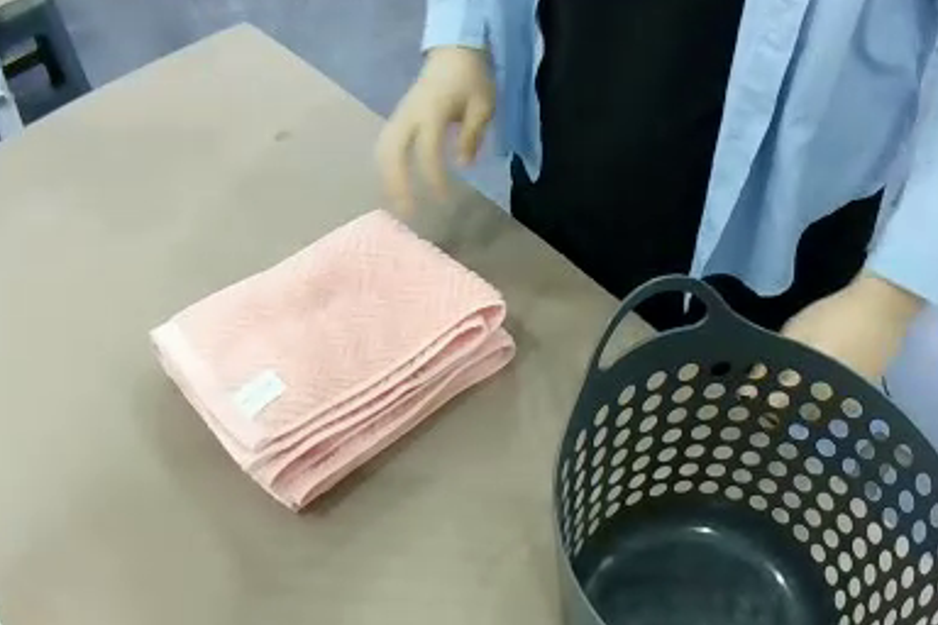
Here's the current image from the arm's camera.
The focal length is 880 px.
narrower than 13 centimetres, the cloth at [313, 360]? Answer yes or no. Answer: No.
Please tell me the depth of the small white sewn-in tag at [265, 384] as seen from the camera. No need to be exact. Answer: Roughly 66 centimetres.
